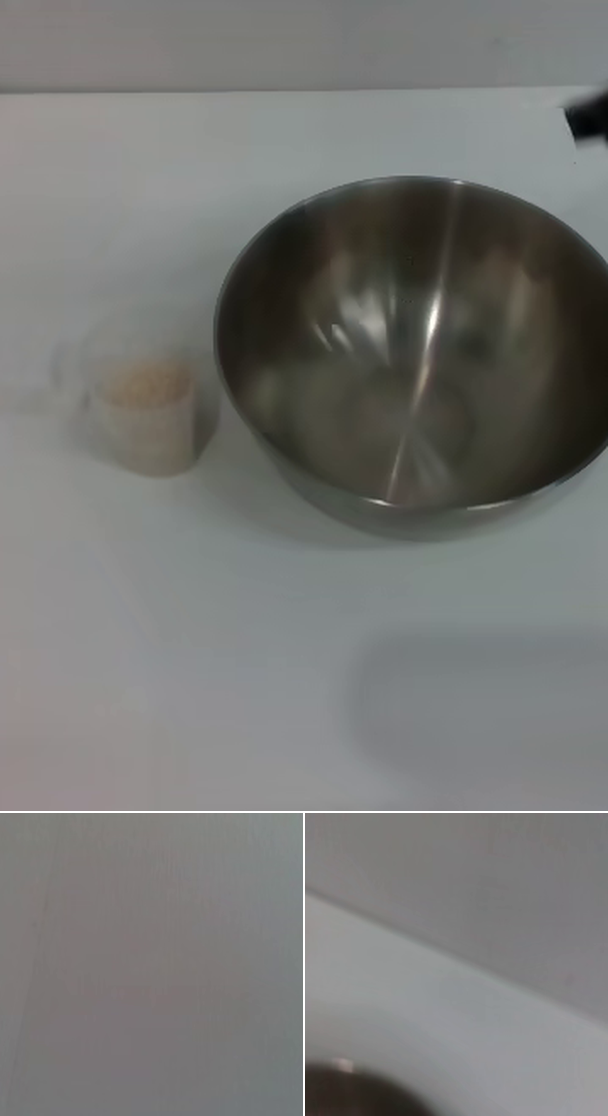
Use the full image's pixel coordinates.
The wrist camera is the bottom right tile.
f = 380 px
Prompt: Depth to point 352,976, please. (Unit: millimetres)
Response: 426 millimetres.

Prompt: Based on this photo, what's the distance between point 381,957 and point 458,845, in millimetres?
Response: 165 millimetres.

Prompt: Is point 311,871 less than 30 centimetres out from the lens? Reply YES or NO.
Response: NO.

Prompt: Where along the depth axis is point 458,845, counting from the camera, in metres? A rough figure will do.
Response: 0.35 metres.

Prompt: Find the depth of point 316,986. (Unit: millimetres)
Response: 413 millimetres.

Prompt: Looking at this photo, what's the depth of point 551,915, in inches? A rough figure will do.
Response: 14 inches.

